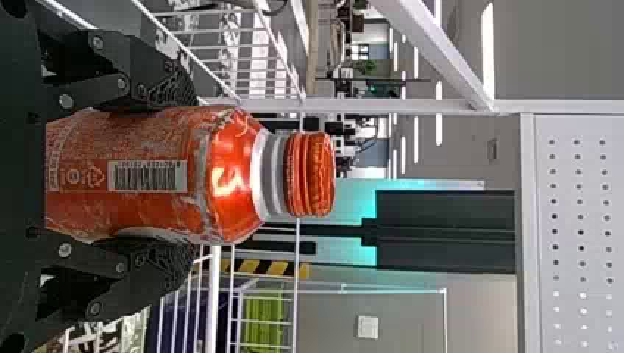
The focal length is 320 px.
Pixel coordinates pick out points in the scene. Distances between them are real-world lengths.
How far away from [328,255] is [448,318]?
78.9 cm

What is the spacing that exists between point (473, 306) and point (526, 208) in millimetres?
1830

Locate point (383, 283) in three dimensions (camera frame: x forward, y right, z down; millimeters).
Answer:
(1932, 432, 656)

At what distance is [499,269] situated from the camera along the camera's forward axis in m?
1.234

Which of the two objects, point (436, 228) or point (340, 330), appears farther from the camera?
point (340, 330)

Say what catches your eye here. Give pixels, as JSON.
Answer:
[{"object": "orange bottle", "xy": [221, 175]}]

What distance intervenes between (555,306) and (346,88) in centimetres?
823.8

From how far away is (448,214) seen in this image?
1230 mm

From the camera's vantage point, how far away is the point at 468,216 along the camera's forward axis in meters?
1.216

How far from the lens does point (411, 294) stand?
1.883m

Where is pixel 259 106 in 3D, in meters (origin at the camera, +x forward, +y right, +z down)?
(0.386, -0.063, -0.083)

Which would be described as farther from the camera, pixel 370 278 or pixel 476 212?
pixel 370 278

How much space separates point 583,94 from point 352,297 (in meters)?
2.252

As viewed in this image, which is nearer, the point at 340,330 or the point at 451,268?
the point at 451,268

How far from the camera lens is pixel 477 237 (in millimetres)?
1214

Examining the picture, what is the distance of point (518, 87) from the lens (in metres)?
3.193

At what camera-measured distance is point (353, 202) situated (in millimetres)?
2053

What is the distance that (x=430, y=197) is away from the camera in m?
1.252
